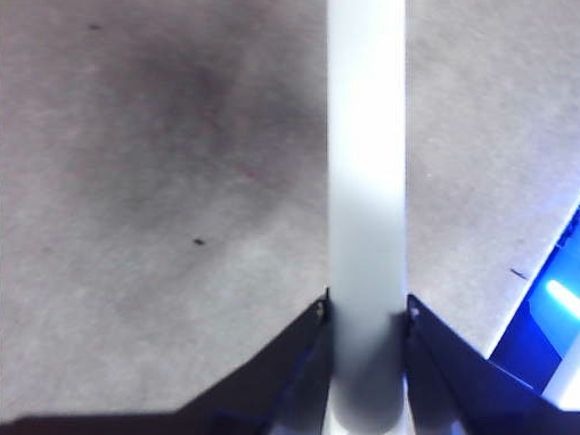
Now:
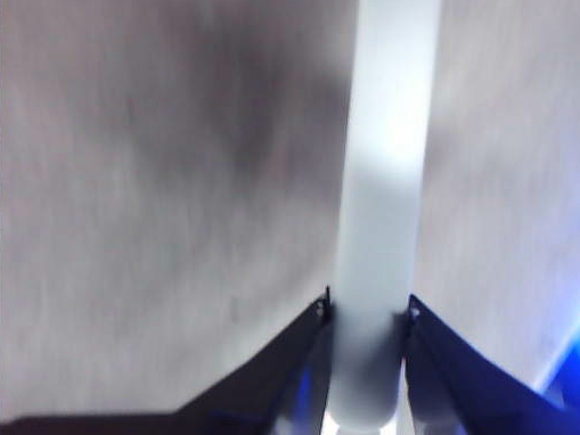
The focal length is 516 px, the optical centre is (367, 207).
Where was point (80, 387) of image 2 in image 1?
[25, 334]
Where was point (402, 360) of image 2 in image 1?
on the gripper
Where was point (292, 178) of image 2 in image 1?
[254, 101]
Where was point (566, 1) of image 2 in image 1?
out of view
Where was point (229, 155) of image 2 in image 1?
[188, 79]
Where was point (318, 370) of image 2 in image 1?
on the gripper
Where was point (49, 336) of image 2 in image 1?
out of view
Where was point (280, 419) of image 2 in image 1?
on the gripper
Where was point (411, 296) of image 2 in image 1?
on the gripper
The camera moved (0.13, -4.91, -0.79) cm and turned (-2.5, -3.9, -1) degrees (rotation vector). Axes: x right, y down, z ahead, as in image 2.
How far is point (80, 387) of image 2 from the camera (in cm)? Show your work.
Match in image 1: (25, 334)
Lens distortion: small
With the camera's turn undone = (25, 334) rotated by (2.5, 3.9, 1) degrees = (74, 300)
Shift in y = 300 − 387 = -87 px
Pixels from centre = 300 − 207 = 93 px
Depth = (focal length × move down − pixels from centre × move ahead) / shift = (516 × (-4.91) − 93 × (-0.79)) / (-87) = (-2533.56 − (-73.47)) / (-87) = -2460.09 / (-87) = 28.3 cm
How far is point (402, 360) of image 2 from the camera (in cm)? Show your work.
Match in image 1: it moves with the camera, so can't triangulate
Depth by eye ≈ 11.9 cm
